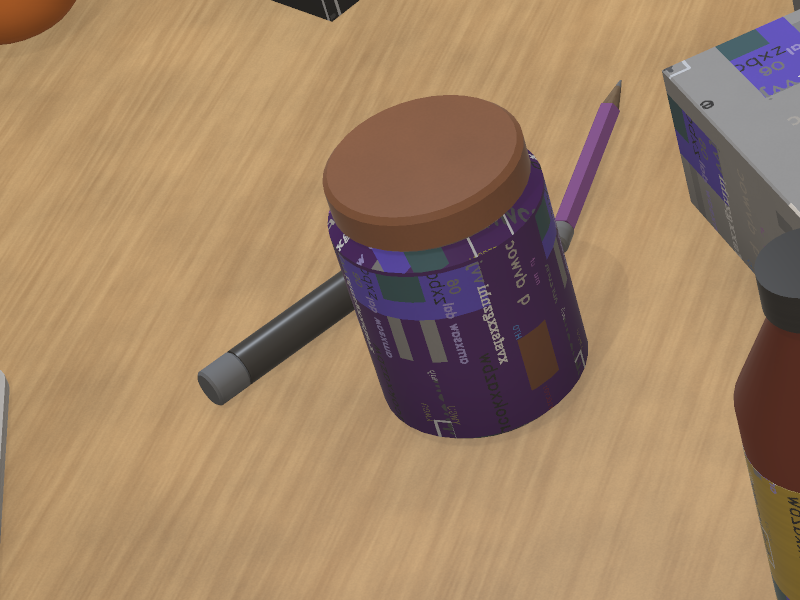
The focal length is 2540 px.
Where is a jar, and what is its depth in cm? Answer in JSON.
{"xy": [455, 266], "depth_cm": 84.3}
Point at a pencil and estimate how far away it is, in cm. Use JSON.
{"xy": [587, 166], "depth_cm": 99.0}
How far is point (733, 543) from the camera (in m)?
0.832
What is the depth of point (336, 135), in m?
1.064
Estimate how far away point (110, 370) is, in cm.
98.2
